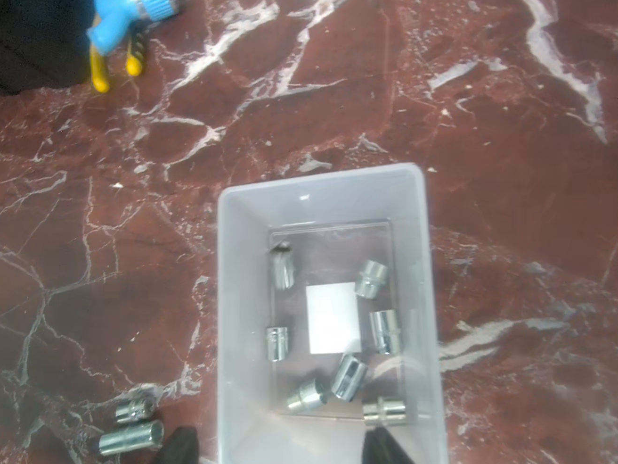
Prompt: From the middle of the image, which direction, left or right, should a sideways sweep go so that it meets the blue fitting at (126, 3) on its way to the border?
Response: left

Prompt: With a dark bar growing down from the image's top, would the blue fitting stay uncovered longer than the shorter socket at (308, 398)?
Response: no

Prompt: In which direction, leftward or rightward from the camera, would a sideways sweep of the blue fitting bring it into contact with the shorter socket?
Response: rightward

